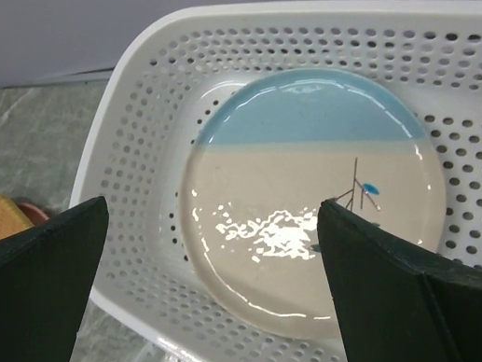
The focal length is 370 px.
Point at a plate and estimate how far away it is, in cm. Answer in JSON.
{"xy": [303, 138], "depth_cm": 30.6}
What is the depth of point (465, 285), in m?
0.061
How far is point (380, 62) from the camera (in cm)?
25.9
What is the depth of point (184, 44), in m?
0.312
